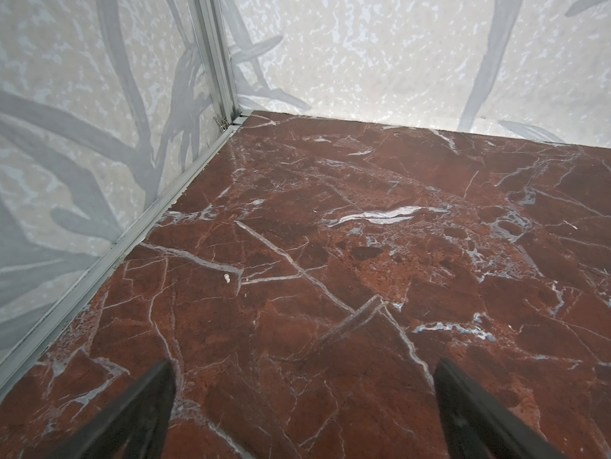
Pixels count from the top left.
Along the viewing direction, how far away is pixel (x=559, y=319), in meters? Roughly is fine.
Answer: Somewhere near 0.19 m.
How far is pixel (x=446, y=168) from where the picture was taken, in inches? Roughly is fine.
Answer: That's 12 in.
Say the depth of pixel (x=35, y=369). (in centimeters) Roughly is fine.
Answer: Somewhere near 17 cm.
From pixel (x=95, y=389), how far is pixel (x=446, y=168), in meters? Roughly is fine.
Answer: Roughly 0.37 m in a straight line.
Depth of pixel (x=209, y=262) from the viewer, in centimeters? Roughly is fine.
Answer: 23 cm, roughly.
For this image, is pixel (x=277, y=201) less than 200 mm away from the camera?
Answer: no
